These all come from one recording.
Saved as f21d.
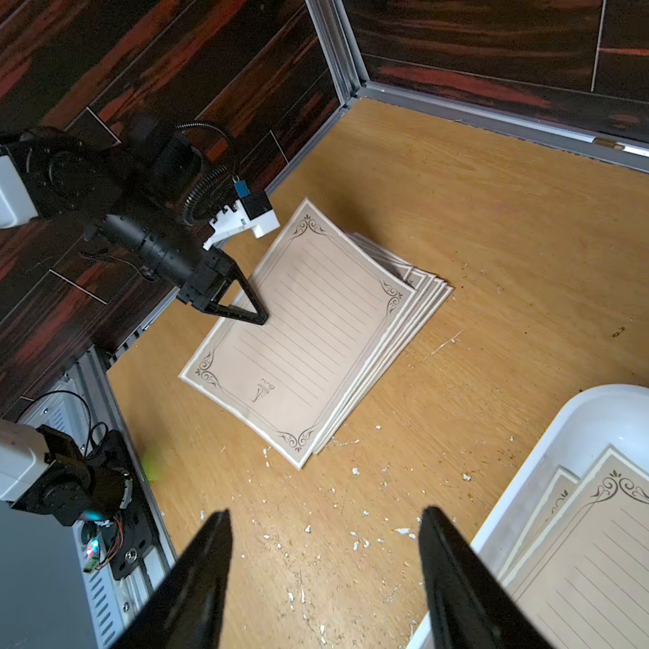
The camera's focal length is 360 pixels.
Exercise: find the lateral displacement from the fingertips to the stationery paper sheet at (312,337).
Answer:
left 0.8 cm
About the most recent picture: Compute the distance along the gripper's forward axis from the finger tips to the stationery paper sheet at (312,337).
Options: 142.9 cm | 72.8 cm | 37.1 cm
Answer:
37.1 cm
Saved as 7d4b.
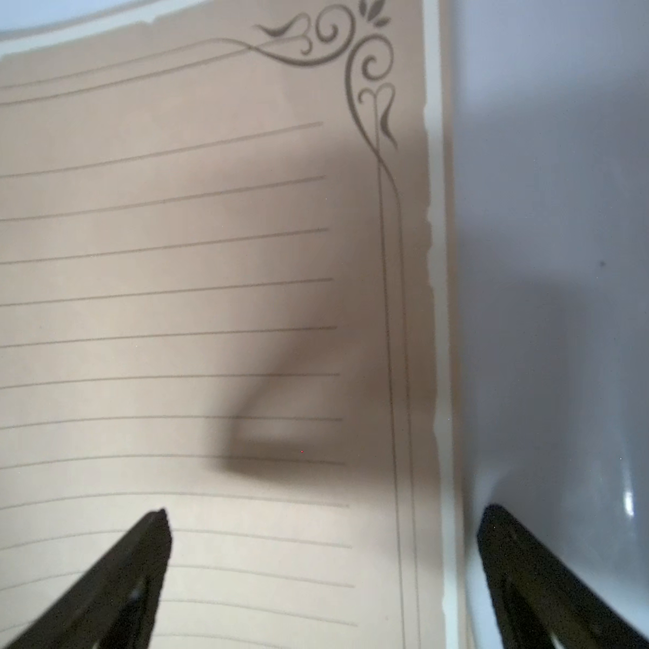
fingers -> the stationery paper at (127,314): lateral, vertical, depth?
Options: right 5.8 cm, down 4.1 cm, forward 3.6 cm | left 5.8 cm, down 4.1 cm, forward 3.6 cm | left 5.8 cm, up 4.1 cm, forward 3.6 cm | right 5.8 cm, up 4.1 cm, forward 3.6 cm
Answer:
left 5.8 cm, up 4.1 cm, forward 3.6 cm
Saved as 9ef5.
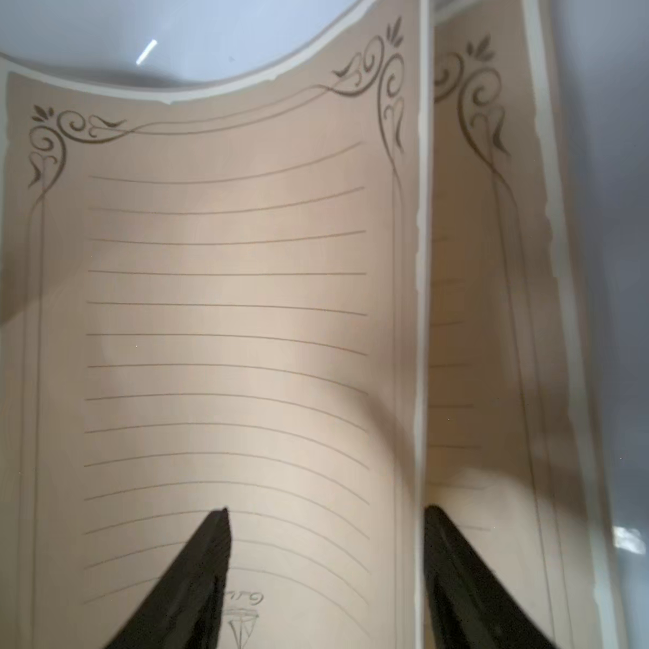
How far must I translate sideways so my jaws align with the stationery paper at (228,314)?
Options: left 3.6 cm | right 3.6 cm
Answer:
left 3.6 cm
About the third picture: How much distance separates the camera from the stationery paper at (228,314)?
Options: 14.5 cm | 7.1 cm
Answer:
14.5 cm
